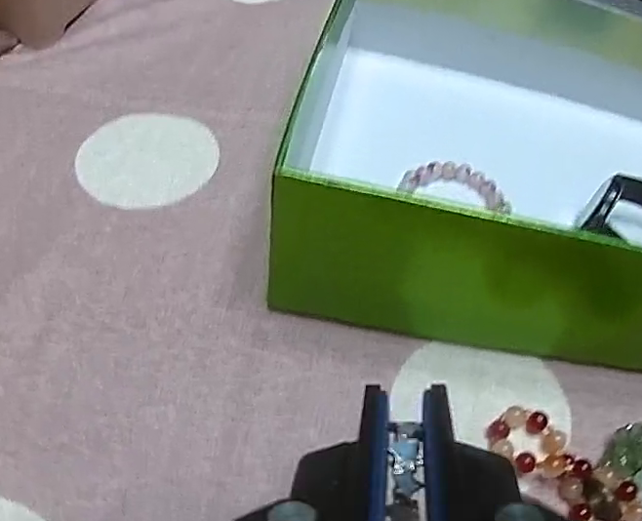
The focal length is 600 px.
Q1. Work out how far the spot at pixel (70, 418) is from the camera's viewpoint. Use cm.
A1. 19.9

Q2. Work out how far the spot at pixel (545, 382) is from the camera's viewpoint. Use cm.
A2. 22.8

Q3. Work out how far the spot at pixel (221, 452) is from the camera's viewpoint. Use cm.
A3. 19.9

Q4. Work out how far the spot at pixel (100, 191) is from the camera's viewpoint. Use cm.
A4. 26.8

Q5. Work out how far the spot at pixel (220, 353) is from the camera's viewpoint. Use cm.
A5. 22.4

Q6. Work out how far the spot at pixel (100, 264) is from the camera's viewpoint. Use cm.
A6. 24.3

